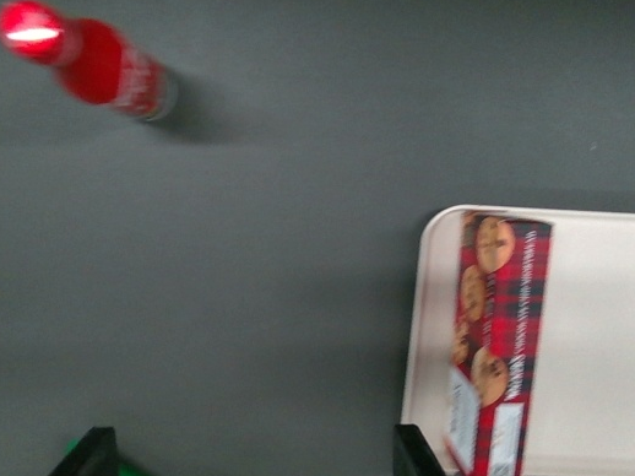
With the camera held level facing south, which way from centre lies the red bottle at x=99, y=66, east or west?
east
For the slowest grab of the red bottle at x=99, y=66, should the gripper parked at the right or left edge of the picture be used?
right
To slide the red cookie box at x=505, y=250 toward the centre of the photo, which side of it should I push, right or left?
right
